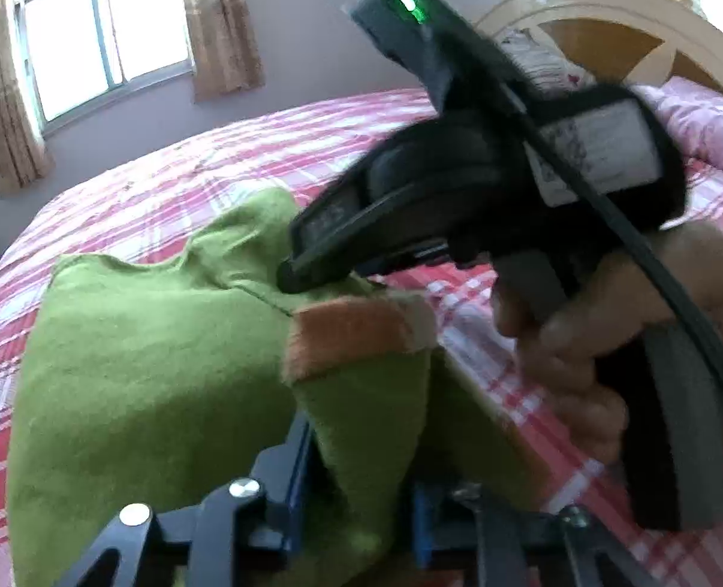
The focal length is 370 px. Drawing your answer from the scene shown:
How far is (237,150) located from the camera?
0.691 m

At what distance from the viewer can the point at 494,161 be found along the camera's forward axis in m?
0.075

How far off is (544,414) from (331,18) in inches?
92.00

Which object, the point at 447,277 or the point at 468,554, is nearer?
the point at 468,554

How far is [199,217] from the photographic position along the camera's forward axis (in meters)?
0.404

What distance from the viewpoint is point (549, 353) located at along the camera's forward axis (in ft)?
0.336

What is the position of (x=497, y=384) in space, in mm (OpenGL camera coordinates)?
(66, -43, -165)

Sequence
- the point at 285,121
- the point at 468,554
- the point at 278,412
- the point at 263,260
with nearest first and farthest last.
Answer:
the point at 468,554
the point at 278,412
the point at 263,260
the point at 285,121

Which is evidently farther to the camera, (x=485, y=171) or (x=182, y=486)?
(x=182, y=486)

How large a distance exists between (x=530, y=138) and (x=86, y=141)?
87.91 inches

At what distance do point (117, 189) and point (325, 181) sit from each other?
58.1 centimetres

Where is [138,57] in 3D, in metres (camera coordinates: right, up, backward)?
(-1.215, 1.352, -1.448)

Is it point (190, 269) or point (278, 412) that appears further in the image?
point (190, 269)

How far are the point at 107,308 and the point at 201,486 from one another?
123mm

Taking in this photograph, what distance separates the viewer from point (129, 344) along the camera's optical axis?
0.143 m

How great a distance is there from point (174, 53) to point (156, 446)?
224.1 cm

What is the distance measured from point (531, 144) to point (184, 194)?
0.530 meters

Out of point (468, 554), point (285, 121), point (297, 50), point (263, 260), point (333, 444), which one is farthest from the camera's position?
point (297, 50)

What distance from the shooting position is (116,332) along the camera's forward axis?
5.90 inches

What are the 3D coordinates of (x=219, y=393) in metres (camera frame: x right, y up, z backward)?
(-0.052, -0.036, -0.124)

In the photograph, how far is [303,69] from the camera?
1844 mm

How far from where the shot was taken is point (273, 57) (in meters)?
1.730

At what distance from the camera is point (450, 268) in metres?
0.246
